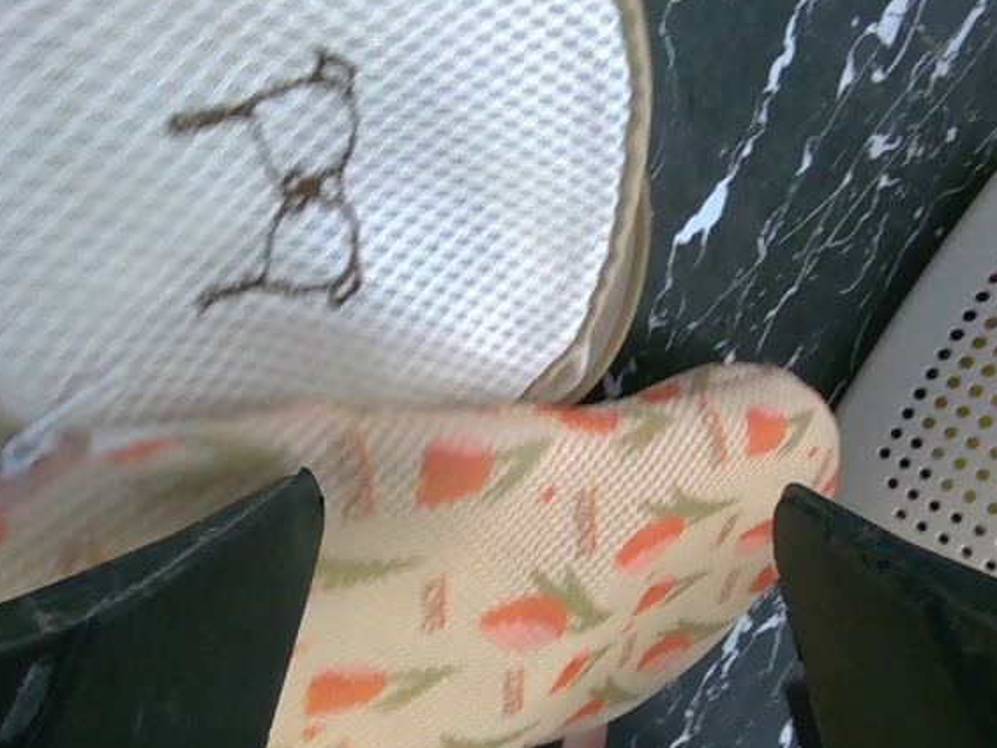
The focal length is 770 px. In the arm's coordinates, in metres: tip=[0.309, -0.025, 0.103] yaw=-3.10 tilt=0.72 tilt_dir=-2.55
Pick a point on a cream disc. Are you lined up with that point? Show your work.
Cream disc: pixel (262, 179)
Spot straight below the gripper: (426, 395)
Offset right in the image ≈ -0.025 m
Offset up in the image ≈ 0.054 m
Image right, in the arm's axes = (cos(yaw), sin(yaw)) = (cos(-3.10), sin(-3.10)) = (-0.999, -0.042)
Image up, in the arm's axes = (-sin(yaw), cos(yaw)) = (0.042, -0.999)
Move = offset right · image right + offset up · image up = -0.025 · (-0.999, -0.042) + 0.054 · (0.042, -0.999) = (0.027, -0.053) m
Target = tip + move = (0.309, -0.025) + (0.027, -0.053) = (0.336, -0.078) m
Length of the move = √(0.027² + (-0.053)²) = 0.059 m
Lined up (within 0.02 m)? 0.059 ≥ 0.02, so no
